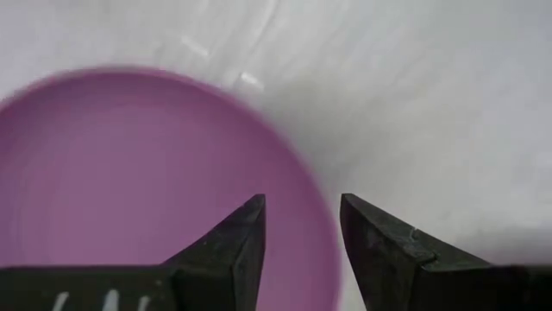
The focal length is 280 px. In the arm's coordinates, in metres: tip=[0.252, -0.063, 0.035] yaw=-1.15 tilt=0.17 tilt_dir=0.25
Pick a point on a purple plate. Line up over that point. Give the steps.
Purple plate: pixel (129, 173)
Spot straight below the gripper: (294, 176)
Gap right in the picture ≈ -0.094 m
Gap up in the picture ≈ 0.003 m
Picture right, in the arm's axes = (cos(yaw), sin(yaw)) = (cos(-1.15), sin(-1.15)) = (0.408, -0.913)
Picture up, in the arm's axes = (-sin(yaw), cos(yaw)) = (0.913, 0.408)
Move = gap right * picture right + gap up * picture up = -0.094 * (0.408, -0.913) + 0.003 * (0.913, 0.408) = (-0.036, 0.087) m
Goal = tip + move = (0.252, -0.063) + (-0.036, 0.087) = (0.216, 0.024) m
Distance to move = sqrt((-0.036)^2 + 0.087^2) = 0.094 m
Already lined up (within 0.02 m)? 0.094 >= 0.02, so no
